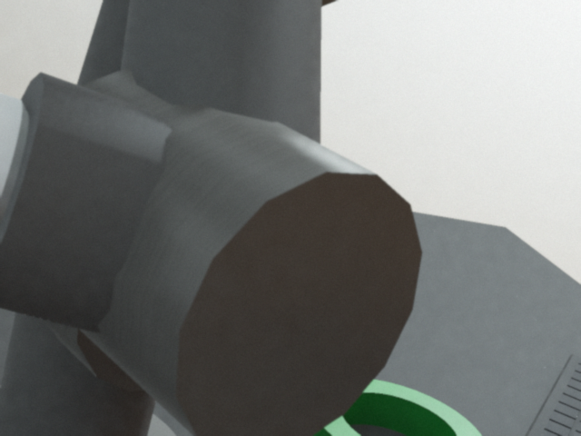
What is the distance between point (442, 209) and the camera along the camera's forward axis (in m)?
3.355

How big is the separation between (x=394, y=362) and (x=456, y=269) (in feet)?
0.945

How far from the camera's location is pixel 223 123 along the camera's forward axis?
319 millimetres

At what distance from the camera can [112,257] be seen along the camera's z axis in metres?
0.297

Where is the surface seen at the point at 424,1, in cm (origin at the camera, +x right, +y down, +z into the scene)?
(41.9, -67.7, 324.7)

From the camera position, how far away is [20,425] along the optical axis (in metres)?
0.468

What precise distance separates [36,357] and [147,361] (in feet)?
0.584

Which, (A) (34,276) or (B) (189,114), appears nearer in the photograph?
(A) (34,276)

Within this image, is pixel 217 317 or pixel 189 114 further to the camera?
pixel 189 114

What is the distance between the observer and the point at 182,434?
608 mm

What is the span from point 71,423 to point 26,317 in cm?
5.1

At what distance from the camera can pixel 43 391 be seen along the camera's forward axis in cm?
45.8

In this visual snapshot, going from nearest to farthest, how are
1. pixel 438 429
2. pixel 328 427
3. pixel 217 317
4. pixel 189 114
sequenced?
pixel 217 317 < pixel 189 114 < pixel 328 427 < pixel 438 429

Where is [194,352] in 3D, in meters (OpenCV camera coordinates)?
(-0.026, 0.037, 0.285)

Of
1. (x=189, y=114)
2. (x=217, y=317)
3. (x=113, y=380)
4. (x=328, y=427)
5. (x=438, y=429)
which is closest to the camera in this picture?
(x=217, y=317)

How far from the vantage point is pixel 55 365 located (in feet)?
1.489

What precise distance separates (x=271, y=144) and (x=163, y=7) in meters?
0.083

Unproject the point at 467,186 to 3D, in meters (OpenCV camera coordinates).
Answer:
(0.564, -0.100, 3.313)

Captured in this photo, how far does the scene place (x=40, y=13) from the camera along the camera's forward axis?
3718 mm

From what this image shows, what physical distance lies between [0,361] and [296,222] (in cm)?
39.5

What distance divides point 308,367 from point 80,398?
17.2 cm

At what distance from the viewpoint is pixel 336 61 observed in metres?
3.380
